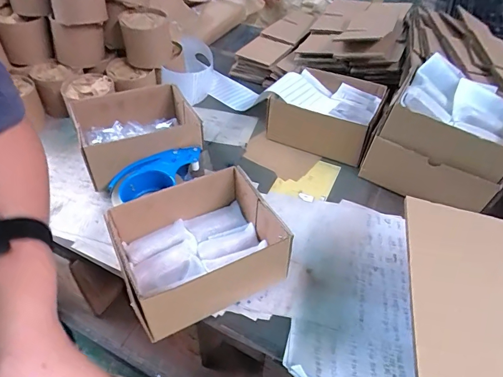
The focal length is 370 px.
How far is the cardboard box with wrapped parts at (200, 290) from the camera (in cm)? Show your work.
Opposite edges: (129, 303), (287, 226)
Actual size ~ 22.0 cm
Size in the image = sqrt((287 - 129)**2 + (303 - 226)**2) = 176 px
Depth = focal length * actual size / size in the image = 370 * 22.0 / 176 = 46.2 cm
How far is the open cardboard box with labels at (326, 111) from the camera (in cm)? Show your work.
Opposite edges: (265, 90), (371, 123)
Actual size ~ 21.5 cm
Size in the image = sqrt((371 - 265)**2 + (123 - 90)**2) = 111 px
Depth = focal length * actual size / size in the image = 370 * 21.5 / 111 = 71.7 cm
